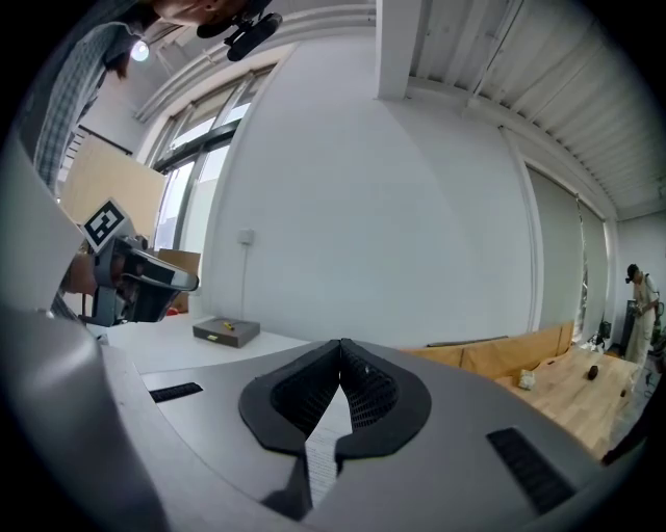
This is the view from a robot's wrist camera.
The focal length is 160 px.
From the camera's point of view, which is nearer: the spot at (274,344) or the spot at (218,291)? Use a full sentence. Answer: Of the spot at (274,344) and the spot at (218,291), the one in front from the camera's view is the spot at (274,344).
Which is closer to the camera if you compare the spot at (204,310) and the spot at (199,324)? Use a full sentence. Answer: Between the spot at (204,310) and the spot at (199,324), the one more in the foreground is the spot at (199,324).
Can you tell how far the spot at (441,166) is from the camera? Round it. Use a full sentence. Answer: By my estimate, the spot at (441,166) is 76cm from the camera.
